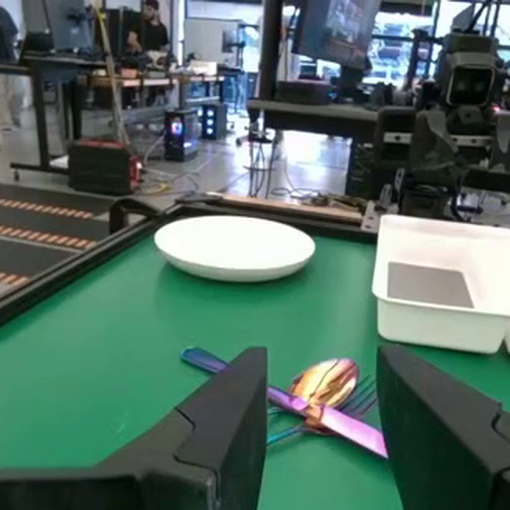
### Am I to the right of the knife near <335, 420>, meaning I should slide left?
Nope.

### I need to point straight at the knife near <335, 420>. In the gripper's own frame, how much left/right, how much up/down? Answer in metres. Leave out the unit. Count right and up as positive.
(0.026, -0.154)

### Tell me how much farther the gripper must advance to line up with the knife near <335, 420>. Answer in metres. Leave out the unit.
0.204

